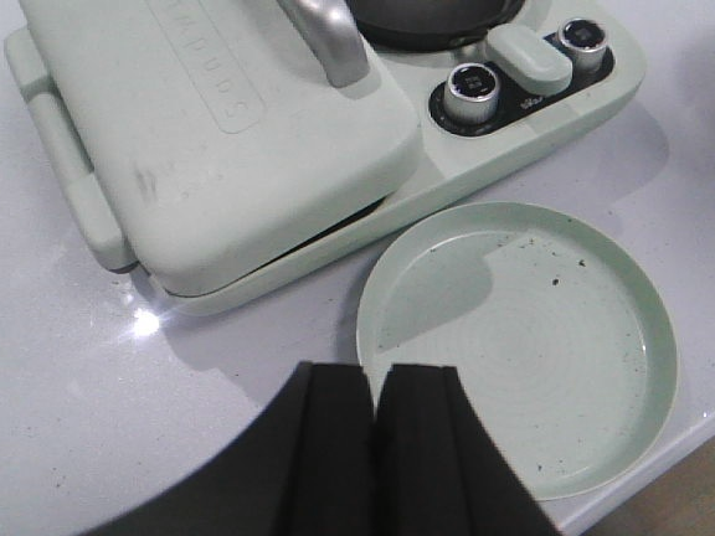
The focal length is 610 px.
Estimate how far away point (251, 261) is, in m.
0.316
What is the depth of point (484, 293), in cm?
38.7
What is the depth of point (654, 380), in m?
0.355
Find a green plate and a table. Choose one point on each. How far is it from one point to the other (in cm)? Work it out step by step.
Green plate: pixel (626, 410), depth ≈ 35.0 cm
Table: pixel (66, 371), depth ≈ 36.7 cm
Difference in the image plane ≈ 32.9 cm
Depth difference = 36.7 - 35.0 = 1.7 cm
Total distance = √(difference in the image plane² + depth difference²) = √(32.9² + 1.7²) = 32.9 cm
